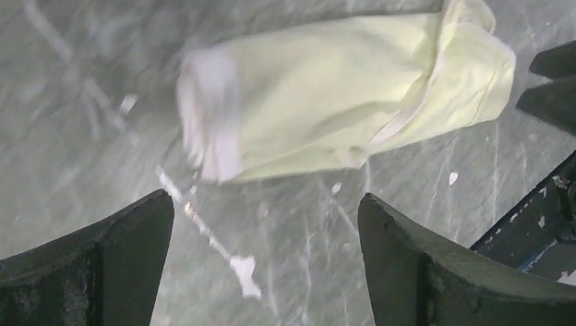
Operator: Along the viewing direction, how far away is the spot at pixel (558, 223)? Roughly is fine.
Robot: 39 cm.
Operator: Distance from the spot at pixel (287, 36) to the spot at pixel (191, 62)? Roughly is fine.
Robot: 5 cm.
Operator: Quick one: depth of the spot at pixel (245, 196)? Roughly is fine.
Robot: 24 cm.
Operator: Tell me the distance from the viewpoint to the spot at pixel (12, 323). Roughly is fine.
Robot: 6 cm.
